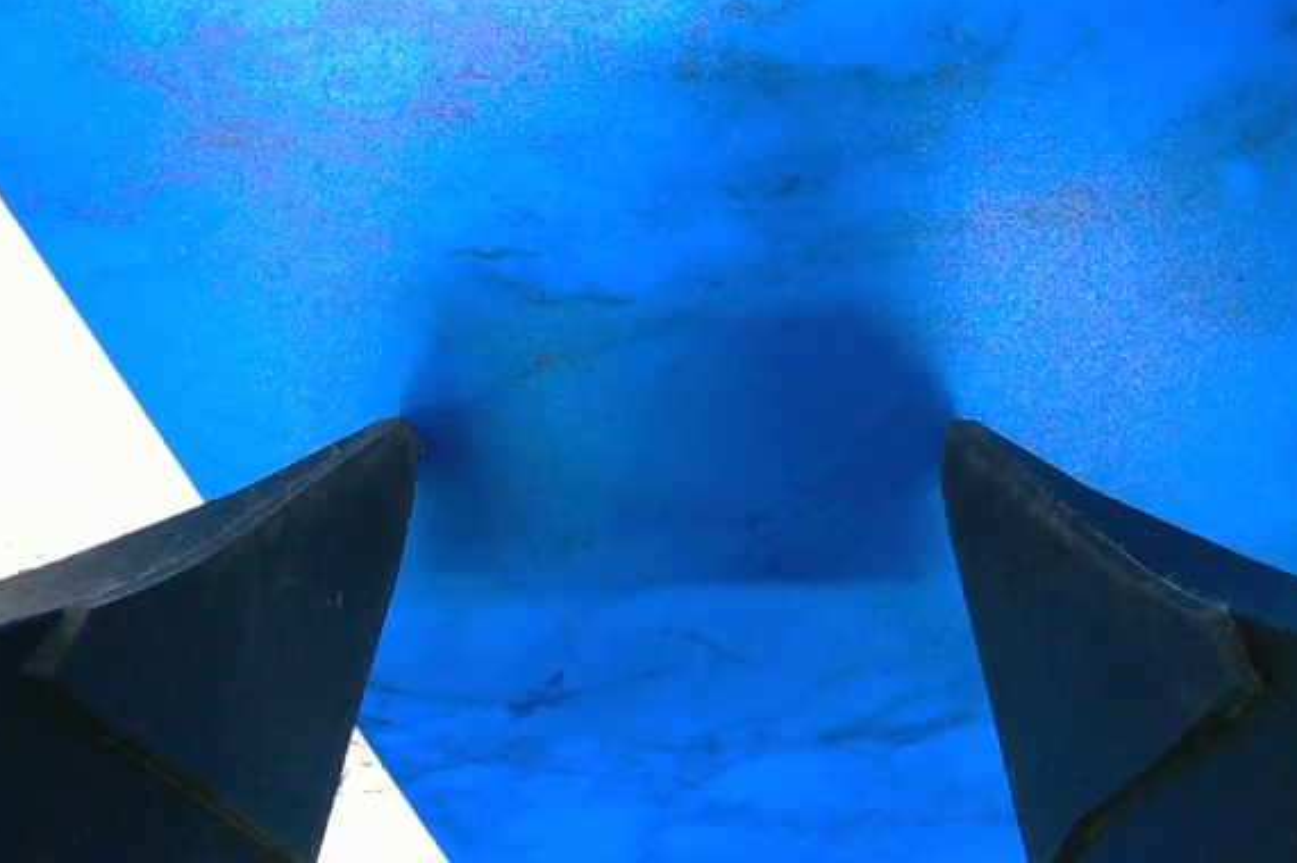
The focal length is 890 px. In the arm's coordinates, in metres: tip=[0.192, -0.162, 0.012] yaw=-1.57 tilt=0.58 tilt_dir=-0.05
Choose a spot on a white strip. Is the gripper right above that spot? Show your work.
White strip: pixel (80, 471)
Going straight down, the gripper lands at: (676, 432)
Error right in the image ~ -0.103 m
Error up in the image ~ -0.007 m
Image right, in the arm's axes = (cos(yaw), sin(yaw)) = (cos(-1.57), sin(-1.57)) = (0.001, -1.000)
Image up, in the arm's axes = (-sin(yaw), cos(yaw)) = (1.000, 0.001)
Move = error right * image right + error up * image up = -0.103 * (0.001, -1.000) + (-0.007) * (1.000, 0.001) = (-0.007, 0.103) m
Target = tip + move = (0.192, -0.162) + (-0.007, 0.103) = (0.185, -0.059) m
Length of the move = sqrt((-0.007)**2 + 0.103**2) = 0.103 m
Lined up (within 0.02 m)? 0.103 >= 0.02, so no
